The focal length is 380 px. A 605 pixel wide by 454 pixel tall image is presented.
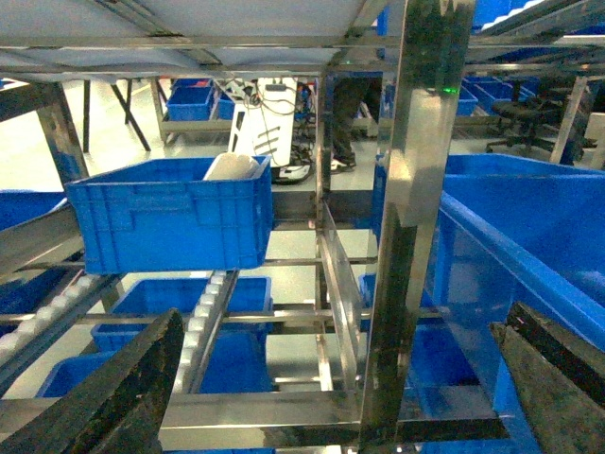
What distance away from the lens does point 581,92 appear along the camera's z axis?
941mm

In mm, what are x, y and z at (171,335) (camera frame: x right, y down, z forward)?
(-33, 23, 91)

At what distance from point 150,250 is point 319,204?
48.6cm

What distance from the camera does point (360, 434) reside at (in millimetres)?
373

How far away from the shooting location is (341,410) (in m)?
0.387

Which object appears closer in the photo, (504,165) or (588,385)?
(588,385)

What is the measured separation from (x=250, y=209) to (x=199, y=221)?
8.5 cm

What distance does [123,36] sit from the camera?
0.411 meters

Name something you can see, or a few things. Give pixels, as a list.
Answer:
- steel post [402, 236]

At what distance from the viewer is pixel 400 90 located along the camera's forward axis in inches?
8.91

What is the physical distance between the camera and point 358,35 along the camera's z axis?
0.437 metres

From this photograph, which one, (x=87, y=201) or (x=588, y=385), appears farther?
(x=87, y=201)

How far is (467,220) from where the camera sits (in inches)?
15.98

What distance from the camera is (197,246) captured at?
25.76 inches

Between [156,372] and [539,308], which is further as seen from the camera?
[539,308]

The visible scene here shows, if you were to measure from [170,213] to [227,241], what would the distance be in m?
0.102

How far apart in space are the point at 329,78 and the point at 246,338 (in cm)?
64.0

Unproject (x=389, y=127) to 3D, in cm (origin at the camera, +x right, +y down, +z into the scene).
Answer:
(5.0, -7.1, 24.6)
